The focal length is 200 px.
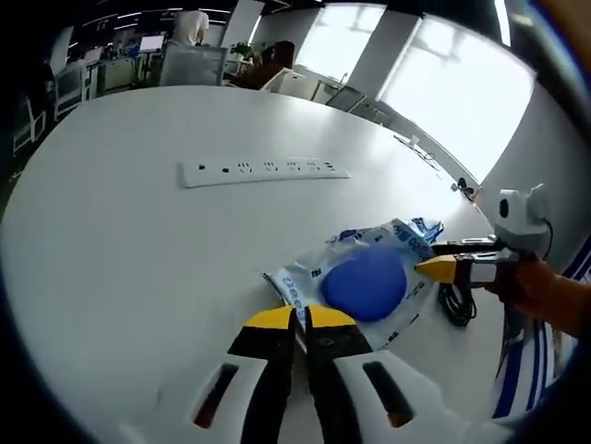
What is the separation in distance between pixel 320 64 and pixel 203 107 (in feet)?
11.783

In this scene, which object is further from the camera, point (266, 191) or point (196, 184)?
point (266, 191)

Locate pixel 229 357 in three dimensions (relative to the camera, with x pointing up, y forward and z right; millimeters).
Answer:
(-55, 60, -29)

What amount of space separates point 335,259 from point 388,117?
250.7 centimetres

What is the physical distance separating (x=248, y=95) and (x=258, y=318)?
0.698 metres

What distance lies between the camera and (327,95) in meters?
2.508

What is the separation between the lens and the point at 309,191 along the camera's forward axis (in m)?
0.280

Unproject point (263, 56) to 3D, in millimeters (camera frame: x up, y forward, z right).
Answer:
(1748, 1505, -395)

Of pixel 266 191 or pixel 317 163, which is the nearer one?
pixel 266 191

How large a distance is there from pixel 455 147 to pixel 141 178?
2504 millimetres

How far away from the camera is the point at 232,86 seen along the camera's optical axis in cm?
133.7

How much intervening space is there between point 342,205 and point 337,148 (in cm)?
23.1

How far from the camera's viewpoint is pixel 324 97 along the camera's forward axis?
2.545 metres

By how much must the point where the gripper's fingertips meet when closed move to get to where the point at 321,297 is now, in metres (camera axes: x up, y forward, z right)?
(-0.017, 0.037, 0.021)

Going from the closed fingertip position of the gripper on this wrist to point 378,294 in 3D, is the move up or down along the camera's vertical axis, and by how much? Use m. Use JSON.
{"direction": "down", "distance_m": 0.022}

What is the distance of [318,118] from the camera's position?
608 mm

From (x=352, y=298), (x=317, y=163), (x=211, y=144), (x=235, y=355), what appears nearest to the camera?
(x=235, y=355)

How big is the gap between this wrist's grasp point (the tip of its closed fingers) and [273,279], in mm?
24

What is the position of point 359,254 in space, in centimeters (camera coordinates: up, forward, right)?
(-3.6, 19.8, 6.3)

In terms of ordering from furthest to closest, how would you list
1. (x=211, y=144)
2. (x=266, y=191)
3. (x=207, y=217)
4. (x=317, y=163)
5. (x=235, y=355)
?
1. (x=317, y=163)
2. (x=211, y=144)
3. (x=266, y=191)
4. (x=207, y=217)
5. (x=235, y=355)

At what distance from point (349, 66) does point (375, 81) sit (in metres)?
0.675

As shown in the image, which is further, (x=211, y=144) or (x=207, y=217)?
(x=211, y=144)

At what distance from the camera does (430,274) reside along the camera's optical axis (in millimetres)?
167

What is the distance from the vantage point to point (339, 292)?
0.165m

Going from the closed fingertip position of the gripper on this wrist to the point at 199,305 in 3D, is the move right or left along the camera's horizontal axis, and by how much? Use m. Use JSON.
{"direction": "left", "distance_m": 0.077}

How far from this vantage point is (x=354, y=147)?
517 mm

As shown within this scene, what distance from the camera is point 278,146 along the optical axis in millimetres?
345
